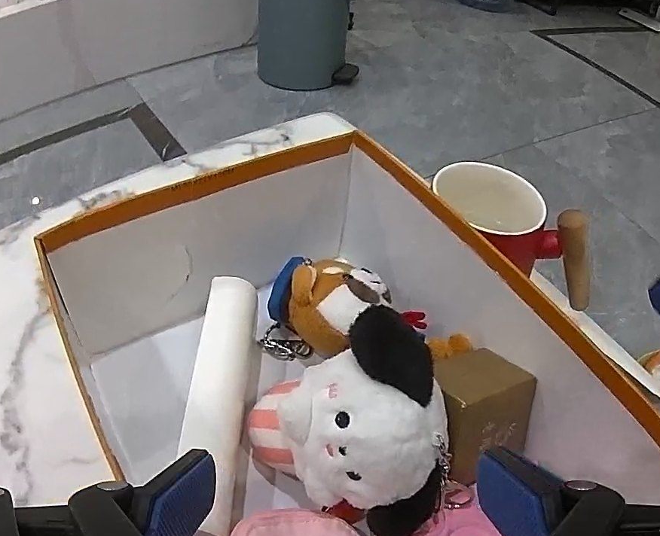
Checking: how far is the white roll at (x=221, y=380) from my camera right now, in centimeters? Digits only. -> 26.6
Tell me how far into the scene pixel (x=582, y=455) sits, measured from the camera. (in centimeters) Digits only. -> 24.5
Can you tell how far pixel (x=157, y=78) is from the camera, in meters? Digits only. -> 1.333
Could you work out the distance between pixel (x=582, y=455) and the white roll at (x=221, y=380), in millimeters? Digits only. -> 179
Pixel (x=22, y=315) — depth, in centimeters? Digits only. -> 35.2
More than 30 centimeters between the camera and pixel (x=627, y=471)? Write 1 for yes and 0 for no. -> 0
